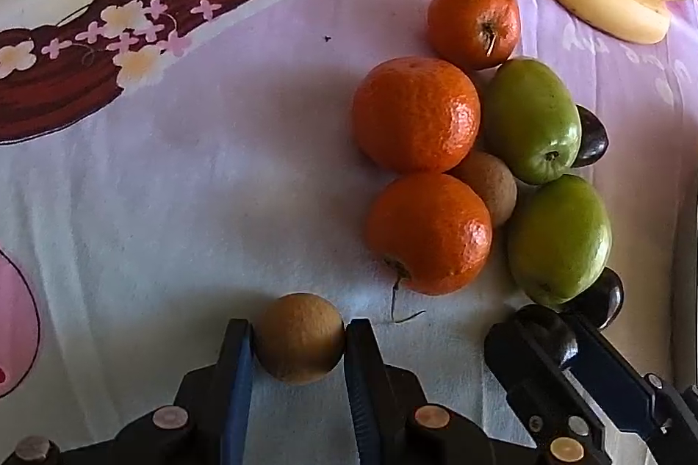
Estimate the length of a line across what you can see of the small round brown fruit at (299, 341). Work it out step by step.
Real size ≈ 2.5 cm
Edges: (299, 293), (299, 384)
Apparent size = 384 - 293 = 91 px
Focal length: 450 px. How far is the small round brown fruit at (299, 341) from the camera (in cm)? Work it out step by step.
Depth = focal length · real size / apparent size = 450 · 2.5 / 91 = 12.4 cm
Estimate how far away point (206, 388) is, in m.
0.093
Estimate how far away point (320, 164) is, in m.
0.144
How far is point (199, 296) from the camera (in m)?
0.127
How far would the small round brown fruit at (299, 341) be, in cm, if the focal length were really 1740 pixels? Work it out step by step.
Depth = focal length · real size / apparent size = 1740 · 2.5 / 91 = 47.8 cm
